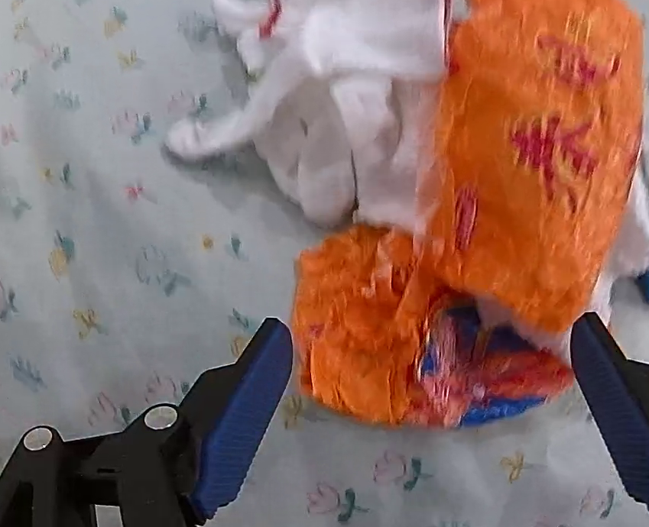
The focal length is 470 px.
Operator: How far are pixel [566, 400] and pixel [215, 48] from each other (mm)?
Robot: 244 millimetres
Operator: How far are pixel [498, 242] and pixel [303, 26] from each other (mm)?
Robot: 110 millimetres
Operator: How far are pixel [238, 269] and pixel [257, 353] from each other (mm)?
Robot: 95 millimetres
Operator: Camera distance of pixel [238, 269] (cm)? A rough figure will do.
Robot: 20 centimetres
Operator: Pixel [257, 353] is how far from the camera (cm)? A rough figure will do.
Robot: 11 centimetres
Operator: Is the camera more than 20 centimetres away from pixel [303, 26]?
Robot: no
